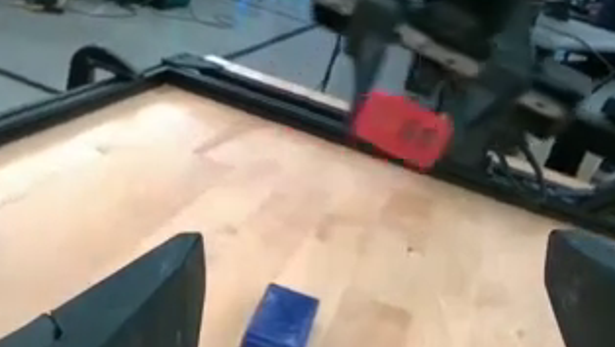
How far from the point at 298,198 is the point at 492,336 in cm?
20.8

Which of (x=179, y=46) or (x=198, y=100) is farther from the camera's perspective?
(x=179, y=46)

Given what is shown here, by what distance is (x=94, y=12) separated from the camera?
14.836 feet

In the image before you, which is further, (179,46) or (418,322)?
(179,46)

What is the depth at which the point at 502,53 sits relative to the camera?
37.8 centimetres

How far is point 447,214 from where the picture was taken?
63.1 centimetres

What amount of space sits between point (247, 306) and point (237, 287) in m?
0.021

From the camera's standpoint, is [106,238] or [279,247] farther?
[279,247]

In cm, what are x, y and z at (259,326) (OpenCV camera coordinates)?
(-2.7, 8.7, 36.7)

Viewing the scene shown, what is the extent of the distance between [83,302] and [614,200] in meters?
0.703

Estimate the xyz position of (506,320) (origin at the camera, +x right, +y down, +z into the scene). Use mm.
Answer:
(148, 109, 476)

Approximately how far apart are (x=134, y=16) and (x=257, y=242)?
14.952ft

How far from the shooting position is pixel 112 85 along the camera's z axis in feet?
2.210

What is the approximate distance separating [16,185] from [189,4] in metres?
5.032

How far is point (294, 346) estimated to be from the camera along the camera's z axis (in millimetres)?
361

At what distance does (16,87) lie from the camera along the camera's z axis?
3.031m

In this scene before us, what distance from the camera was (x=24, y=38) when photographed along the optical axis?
143.74 inches

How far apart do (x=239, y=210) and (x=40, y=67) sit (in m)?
3.130

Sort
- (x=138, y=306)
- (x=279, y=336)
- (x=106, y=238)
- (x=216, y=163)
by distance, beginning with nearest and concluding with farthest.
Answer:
1. (x=138, y=306)
2. (x=279, y=336)
3. (x=106, y=238)
4. (x=216, y=163)

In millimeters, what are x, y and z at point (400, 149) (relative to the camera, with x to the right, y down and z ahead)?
(49, -13, 334)

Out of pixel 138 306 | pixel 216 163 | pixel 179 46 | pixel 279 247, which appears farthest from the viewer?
pixel 179 46

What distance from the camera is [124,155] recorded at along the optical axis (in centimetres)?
56.0

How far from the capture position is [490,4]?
368 millimetres
